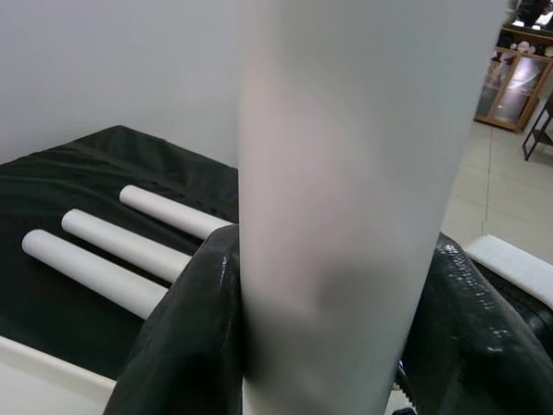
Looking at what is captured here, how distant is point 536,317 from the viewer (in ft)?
0.371

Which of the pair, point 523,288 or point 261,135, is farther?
point 523,288

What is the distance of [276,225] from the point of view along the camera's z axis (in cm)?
5.7

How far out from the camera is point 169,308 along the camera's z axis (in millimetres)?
63

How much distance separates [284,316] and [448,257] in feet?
0.103

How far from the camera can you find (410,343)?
2.76 inches

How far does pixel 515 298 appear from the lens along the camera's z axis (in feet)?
0.387

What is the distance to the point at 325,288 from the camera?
5.7 centimetres

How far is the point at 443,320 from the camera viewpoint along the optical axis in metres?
0.064

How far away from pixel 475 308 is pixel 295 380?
33mm

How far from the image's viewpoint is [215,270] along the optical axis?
6.9 cm

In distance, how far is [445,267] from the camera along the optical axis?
6.6 cm

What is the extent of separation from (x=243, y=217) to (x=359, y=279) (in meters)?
0.022

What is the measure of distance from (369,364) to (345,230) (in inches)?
1.06

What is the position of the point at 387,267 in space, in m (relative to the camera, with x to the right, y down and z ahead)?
(0.017, 0.009, 0.056)

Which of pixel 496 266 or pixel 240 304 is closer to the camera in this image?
pixel 240 304

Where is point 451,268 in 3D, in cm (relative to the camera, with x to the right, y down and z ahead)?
(3.1, 1.1, 6.5)

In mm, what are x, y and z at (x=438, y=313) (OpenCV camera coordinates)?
(28, 18, 64)
